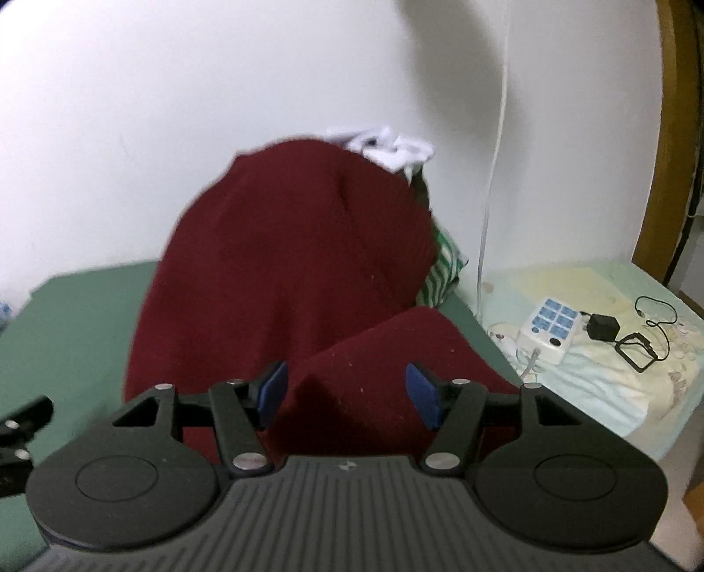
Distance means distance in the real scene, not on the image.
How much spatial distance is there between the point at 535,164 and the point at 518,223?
13.1cm

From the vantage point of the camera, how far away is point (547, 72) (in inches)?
17.59

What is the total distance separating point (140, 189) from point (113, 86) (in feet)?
0.634

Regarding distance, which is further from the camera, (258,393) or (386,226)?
(386,226)

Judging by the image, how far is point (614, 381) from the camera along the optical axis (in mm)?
388

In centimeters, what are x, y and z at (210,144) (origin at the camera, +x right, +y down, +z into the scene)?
(-22.6, -23.0, 43.3)

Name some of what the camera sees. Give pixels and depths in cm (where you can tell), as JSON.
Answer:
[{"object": "green table", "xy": [75, 326], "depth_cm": 32.4}, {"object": "dark red knit garment", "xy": [291, 273]}, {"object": "green striped cloth", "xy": [445, 273], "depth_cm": 32.8}, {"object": "white cloth", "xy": [387, 148]}, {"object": "white power strip", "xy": [548, 328], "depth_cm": 47.6}]

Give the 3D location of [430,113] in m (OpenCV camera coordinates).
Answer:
(0.121, -0.294, 0.468)

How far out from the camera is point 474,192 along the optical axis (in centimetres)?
55.7

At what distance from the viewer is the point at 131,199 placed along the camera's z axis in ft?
1.447

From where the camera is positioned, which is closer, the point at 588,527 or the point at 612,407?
the point at 588,527

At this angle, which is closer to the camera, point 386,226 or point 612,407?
point 386,226

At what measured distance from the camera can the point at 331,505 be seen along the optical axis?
0.046 meters

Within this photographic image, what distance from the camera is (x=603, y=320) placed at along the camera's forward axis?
468 mm

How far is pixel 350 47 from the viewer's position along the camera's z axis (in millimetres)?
390

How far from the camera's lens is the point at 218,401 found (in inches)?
3.16

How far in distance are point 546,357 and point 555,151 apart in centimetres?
42.2

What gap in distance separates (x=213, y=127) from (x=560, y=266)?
79.8 centimetres
